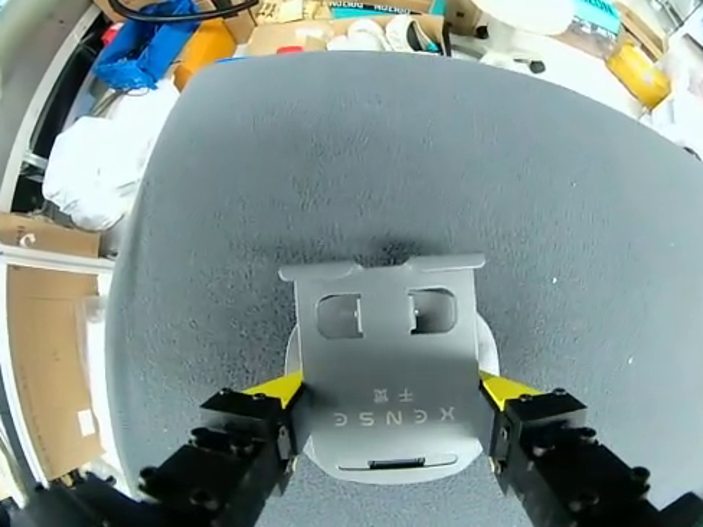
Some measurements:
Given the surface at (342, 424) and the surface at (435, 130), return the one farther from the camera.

the surface at (435, 130)

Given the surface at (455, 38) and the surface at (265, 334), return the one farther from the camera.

the surface at (455, 38)

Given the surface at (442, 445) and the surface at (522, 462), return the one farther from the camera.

the surface at (442, 445)

